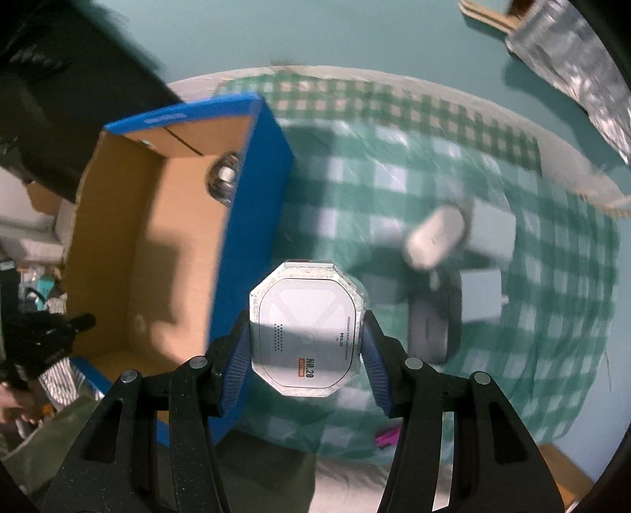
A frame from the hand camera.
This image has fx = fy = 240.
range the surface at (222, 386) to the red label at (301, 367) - 47 millimeters
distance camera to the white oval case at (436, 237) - 201 millimeters
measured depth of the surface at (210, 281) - 264 millimeters
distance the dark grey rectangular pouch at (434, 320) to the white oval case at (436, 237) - 76 millimeters
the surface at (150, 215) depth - 292 millimeters
